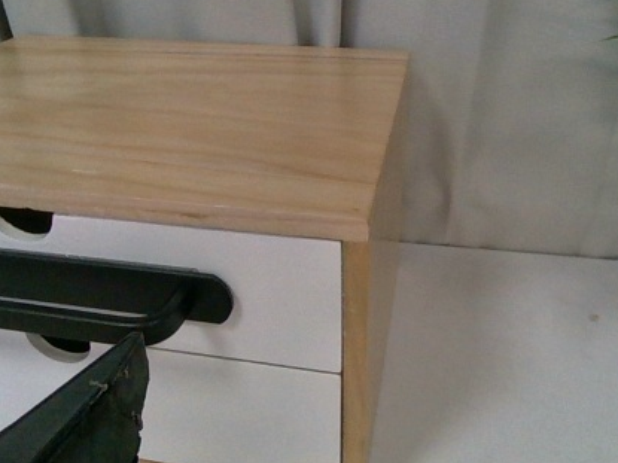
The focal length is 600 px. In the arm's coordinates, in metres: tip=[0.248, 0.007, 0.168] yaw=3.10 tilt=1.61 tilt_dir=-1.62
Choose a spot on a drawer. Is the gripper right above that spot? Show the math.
Drawer: at (255, 273)
Spot straight below the gripper: below the image
Gap right in the image ~ -0.044 m
Gap up in the image ~ 0.153 m
Image right, in the arm's axes = (cos(yaw), sin(yaw)) = (cos(3.10), sin(3.10)) = (-0.999, 0.042)
Image up, in the arm's axes = (-sin(yaw), cos(yaw)) = (-0.042, -0.999)
Move = gap right * image right + gap up * image up = -0.044 * (-0.999, 0.042) + 0.153 * (-0.042, -0.999) = (0.038, -0.155) m
Goal = tip + move = (0.248, 0.007) + (0.038, -0.155) = (0.286, -0.148) m
Length of the move = sqrt(0.038**2 + (-0.155)**2) = 0.160 m
Lined up (within 0.02 m)? 0.160 >= 0.02, so no
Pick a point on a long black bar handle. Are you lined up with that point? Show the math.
Long black bar handle: at (33, 289)
Spot straight below the gripper: below the image
Gap right in the image ~ -0.157 m
Gap up in the image ~ 0.164 m
Image right, in the arm's axes = (cos(yaw), sin(yaw)) = (cos(3.10), sin(3.10)) = (-0.999, 0.042)
Image up, in the arm's axes = (-sin(yaw), cos(yaw)) = (-0.042, -0.999)
Move = gap right * image right + gap up * image up = -0.157 * (-0.999, 0.042) + 0.164 * (-0.042, -0.999) = (0.150, -0.170) m
Goal = tip + move = (0.248, 0.007) + (0.150, -0.170) = (0.398, -0.163) m
Length of the move = sqrt(0.150**2 + (-0.170)**2) = 0.227 m
Lined up (within 0.02 m)? 0.227 >= 0.02, so no
